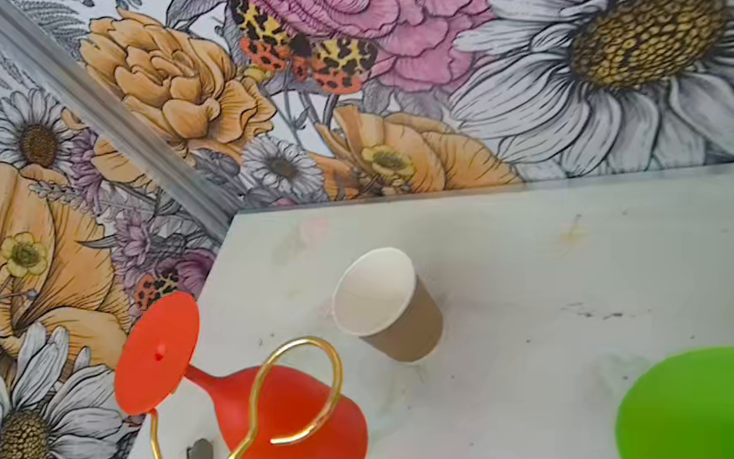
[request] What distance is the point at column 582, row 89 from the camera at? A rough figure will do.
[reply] approx. 564 millimeters
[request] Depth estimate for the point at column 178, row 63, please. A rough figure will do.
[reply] approx. 707 millimeters
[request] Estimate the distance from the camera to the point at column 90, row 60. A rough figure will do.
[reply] approx. 759 millimeters
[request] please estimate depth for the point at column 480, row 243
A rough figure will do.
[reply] approx. 649 millimeters
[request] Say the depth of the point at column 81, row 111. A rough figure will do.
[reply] approx. 793 millimeters
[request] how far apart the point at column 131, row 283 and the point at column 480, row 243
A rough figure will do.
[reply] approx. 517 millimeters
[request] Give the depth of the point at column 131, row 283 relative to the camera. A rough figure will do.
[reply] approx. 848 millimeters
